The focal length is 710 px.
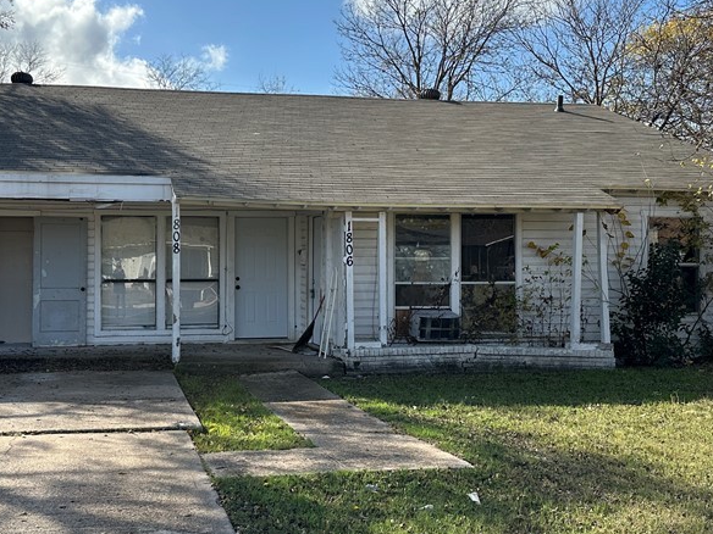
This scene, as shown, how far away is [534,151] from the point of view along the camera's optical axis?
13.5m

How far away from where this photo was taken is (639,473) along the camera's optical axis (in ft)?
19.5

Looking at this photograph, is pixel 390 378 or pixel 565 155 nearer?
pixel 390 378

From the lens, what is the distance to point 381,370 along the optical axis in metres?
10.5

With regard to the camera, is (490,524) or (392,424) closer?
(490,524)

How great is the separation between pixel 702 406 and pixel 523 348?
9.05 ft

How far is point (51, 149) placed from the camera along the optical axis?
10670 mm

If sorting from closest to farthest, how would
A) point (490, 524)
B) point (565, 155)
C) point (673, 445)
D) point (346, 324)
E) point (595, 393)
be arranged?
point (490, 524), point (673, 445), point (595, 393), point (346, 324), point (565, 155)

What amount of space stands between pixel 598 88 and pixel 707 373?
780 inches

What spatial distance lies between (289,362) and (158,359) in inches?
80.2

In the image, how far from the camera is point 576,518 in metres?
4.85

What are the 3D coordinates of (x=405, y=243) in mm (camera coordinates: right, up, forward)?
(773, 395, 11838)

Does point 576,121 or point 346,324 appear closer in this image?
point 346,324

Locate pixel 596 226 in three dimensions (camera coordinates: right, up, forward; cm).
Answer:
(393, 69, 1242)

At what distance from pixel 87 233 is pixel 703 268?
34.8 feet

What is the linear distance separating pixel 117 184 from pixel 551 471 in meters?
6.98

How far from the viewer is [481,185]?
11.3 metres

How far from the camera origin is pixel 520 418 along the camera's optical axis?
781 cm

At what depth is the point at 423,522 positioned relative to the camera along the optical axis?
181 inches

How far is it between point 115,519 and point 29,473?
4.25 feet

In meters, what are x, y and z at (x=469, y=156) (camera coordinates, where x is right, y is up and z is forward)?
(1.93, 1.94, 12.79)

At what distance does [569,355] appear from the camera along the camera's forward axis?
36.7ft

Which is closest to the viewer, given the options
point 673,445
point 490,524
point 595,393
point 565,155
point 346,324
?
point 490,524
